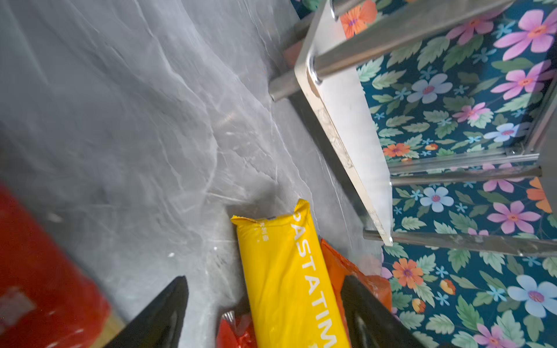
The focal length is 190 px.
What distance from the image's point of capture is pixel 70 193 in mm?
111

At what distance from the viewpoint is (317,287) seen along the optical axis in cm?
17.6

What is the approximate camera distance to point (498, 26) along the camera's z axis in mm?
358

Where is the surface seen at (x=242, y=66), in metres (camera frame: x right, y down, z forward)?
(-0.032, -0.122, 0.233)

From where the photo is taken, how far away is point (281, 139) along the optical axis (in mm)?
281

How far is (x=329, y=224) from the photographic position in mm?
380

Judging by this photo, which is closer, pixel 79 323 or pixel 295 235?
pixel 79 323

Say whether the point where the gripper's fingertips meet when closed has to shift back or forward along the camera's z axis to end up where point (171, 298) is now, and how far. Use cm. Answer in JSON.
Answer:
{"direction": "back", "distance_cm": 1.7}

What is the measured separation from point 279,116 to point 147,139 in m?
0.18

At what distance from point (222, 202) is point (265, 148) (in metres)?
0.09

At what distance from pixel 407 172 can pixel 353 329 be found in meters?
0.89

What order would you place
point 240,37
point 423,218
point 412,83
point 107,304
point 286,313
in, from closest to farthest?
point 107,304 < point 286,313 < point 240,37 < point 412,83 < point 423,218

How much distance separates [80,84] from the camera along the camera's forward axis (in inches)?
4.68

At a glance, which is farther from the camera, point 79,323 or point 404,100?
point 404,100

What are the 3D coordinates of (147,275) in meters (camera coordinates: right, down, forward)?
(-0.085, 0.065, 0.136)

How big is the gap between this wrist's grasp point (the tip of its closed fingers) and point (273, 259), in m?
0.08

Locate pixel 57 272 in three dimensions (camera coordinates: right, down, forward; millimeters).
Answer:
(-99, 43, 91)

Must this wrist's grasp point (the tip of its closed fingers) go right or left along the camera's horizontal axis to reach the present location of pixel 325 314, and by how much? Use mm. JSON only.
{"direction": "right", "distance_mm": 51}

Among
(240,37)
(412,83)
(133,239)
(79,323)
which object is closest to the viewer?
(79,323)

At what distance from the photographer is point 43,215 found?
102 millimetres

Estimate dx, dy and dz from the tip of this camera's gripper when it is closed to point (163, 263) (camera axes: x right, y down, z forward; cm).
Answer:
(-7.9, 1.1, 4.9)

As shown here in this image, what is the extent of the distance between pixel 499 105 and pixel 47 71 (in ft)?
2.71

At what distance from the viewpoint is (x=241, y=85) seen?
228mm

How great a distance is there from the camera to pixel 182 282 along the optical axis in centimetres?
8.8

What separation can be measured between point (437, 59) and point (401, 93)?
0.10 meters

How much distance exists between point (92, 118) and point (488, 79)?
2.353 ft

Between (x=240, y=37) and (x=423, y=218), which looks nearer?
(x=240, y=37)
